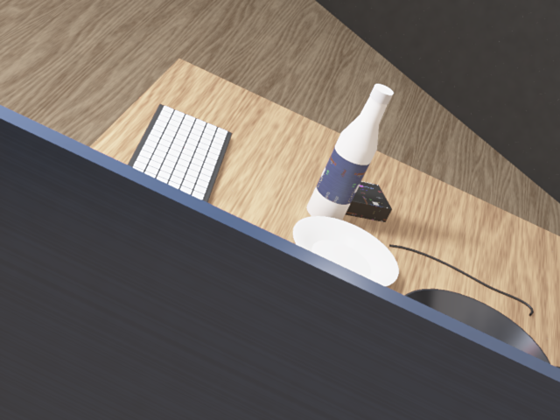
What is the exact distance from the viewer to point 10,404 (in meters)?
1.034

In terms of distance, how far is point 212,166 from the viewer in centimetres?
168.7

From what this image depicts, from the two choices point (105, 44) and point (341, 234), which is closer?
point (341, 234)

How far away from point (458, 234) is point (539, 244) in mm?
181

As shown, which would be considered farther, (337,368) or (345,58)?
(345,58)

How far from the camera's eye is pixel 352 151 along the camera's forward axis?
164.6 centimetres

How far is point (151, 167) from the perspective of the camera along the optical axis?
1.616m

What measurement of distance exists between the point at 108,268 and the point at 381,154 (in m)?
1.121

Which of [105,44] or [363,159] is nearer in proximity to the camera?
[363,159]

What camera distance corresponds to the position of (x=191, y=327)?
950 millimetres

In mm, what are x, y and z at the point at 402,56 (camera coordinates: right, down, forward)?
(515, -648, 4621)

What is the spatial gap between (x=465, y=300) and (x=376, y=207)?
0.247 metres

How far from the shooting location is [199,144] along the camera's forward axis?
1.732 m

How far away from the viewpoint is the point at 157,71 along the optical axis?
12.253 ft

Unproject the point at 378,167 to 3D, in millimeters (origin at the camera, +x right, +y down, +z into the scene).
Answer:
(176, -76, 1952)

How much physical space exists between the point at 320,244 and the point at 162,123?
0.328 m

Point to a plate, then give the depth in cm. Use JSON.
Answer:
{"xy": [347, 248], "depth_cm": 166.4}

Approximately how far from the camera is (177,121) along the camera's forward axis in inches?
69.67
